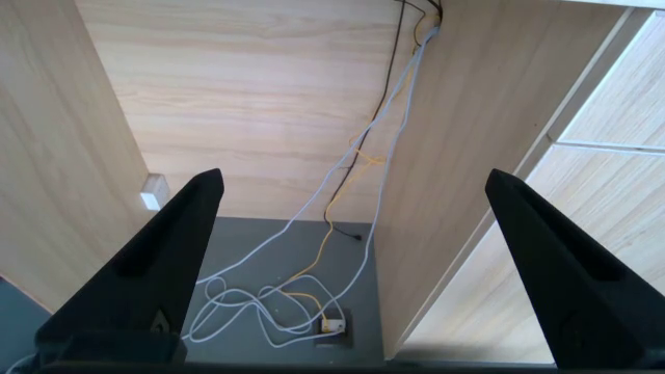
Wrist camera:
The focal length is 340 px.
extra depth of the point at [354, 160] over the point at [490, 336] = 271 mm
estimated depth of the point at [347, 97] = 869 mm
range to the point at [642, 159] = 356 mm
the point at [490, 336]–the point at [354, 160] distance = 547 mm
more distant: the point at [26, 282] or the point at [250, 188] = the point at [250, 188]
